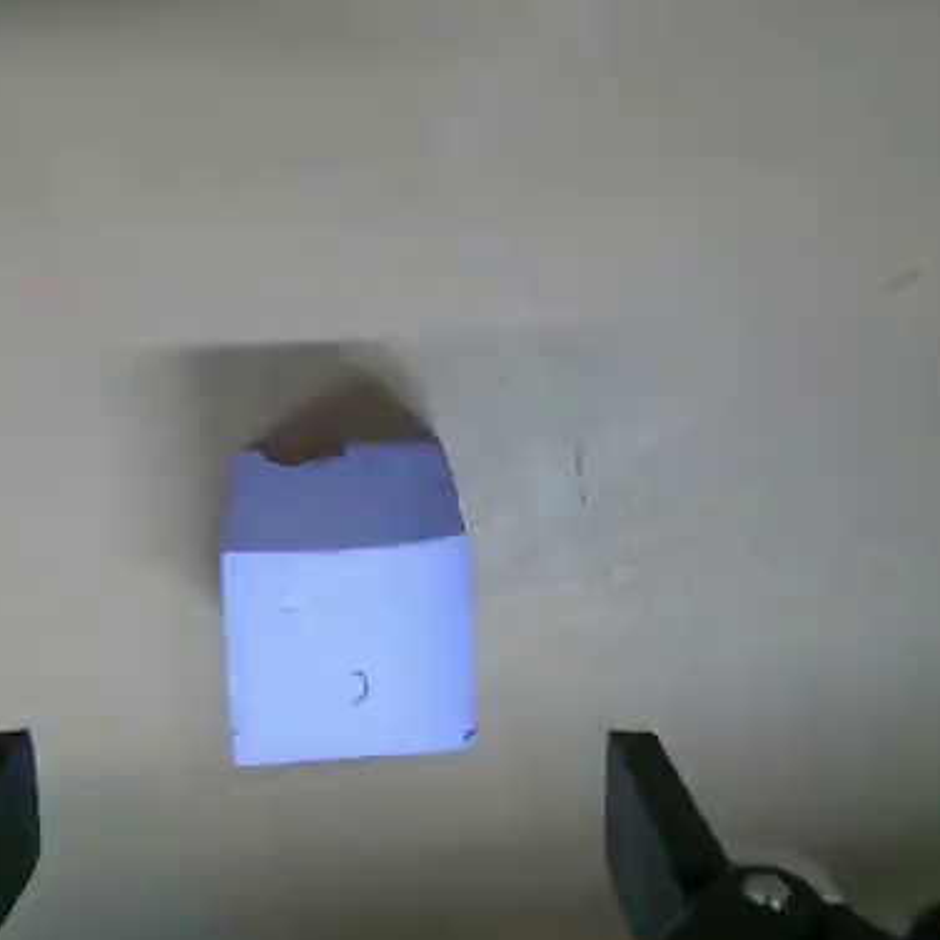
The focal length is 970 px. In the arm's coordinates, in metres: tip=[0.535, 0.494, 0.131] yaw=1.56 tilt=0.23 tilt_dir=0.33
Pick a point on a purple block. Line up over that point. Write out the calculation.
Purple block: pixel (347, 607)
Going straight down, the gripper lands at: (322, 551)
Gap right in the picture: about 0.005 m
Gap up in the picture: about -0.013 m
Picture right, in the arm's axes = (cos(yaw), sin(yaw)) = (cos(1.56), sin(1.56)) = (0.011, 1.000)
Picture up, in the arm's axes = (-sin(yaw), cos(yaw)) = (-1.000, 0.011)
Move = gap right * picture right + gap up * picture up = 0.005 * (0.011, 1.000) + (-0.013) * (-1.000, 0.011) = (0.013, 0.005) m
Goal = tip + move = (0.535, 0.494) + (0.013, 0.005) = (0.548, 0.499) m
Length of the move = sqrt(0.013^2 + 0.005^2) = 0.014 m
Lined up before moving (within 0.02 m)? 0.014 < 0.02, so yes
